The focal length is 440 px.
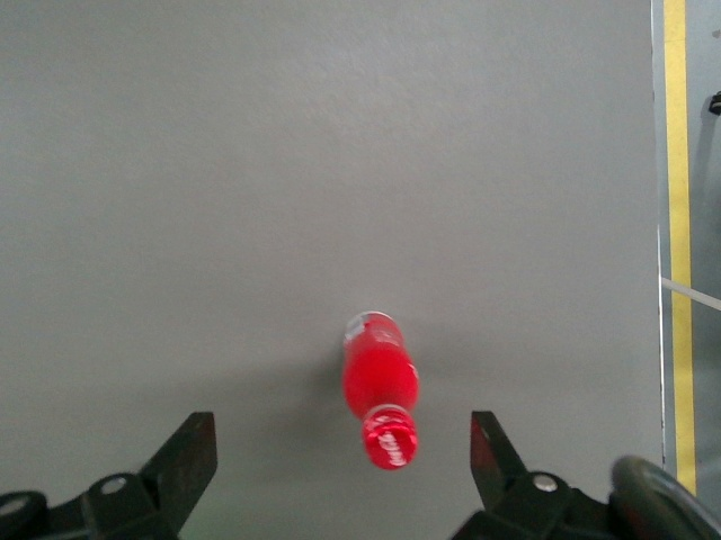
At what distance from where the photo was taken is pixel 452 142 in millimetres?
381

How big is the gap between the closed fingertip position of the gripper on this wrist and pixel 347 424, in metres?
0.273

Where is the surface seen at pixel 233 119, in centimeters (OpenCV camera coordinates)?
(-11.2, -12.8, 36.6)

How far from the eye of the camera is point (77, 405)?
391 millimetres

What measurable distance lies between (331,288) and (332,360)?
0.222 ft

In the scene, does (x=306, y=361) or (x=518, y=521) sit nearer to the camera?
(x=518, y=521)

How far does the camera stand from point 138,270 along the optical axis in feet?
1.242

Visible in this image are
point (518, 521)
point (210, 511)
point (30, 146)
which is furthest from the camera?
point (210, 511)

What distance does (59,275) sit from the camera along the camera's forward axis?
0.375 meters

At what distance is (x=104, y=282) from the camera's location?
0.378 m

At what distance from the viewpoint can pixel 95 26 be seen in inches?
13.76

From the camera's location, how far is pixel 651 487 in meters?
0.115

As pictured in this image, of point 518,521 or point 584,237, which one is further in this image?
point 584,237

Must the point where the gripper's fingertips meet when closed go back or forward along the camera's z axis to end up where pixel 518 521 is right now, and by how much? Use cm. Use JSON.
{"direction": "back", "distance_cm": 7.3}

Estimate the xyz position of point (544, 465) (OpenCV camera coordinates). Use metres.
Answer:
(0.179, 0.195, 0.430)

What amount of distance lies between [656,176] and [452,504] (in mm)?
371

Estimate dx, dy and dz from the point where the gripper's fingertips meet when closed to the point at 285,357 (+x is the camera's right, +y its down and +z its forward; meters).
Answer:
(-0.064, 0.026, 0.243)

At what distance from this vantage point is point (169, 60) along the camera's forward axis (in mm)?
356

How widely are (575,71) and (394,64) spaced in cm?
16.0

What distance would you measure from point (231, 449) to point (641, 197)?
0.450 metres

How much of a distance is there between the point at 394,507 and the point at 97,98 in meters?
0.459

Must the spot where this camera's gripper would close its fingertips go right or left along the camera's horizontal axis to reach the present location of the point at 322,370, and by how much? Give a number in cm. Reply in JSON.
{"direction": "left", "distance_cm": 3.0}

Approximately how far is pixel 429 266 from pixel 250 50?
0.786 ft

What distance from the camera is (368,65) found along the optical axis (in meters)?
0.368

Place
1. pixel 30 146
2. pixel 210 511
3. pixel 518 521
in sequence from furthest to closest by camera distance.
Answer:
pixel 210 511 > pixel 30 146 > pixel 518 521

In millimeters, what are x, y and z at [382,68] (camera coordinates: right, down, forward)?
(14, -173, 369)
